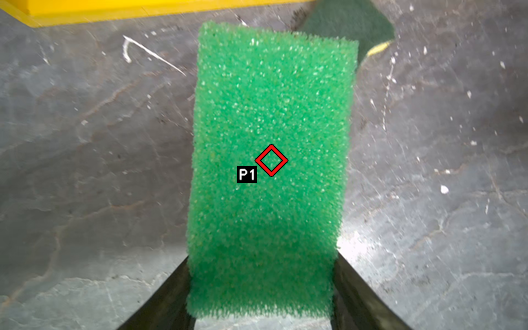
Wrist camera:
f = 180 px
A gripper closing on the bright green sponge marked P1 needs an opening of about 6.4 cm.
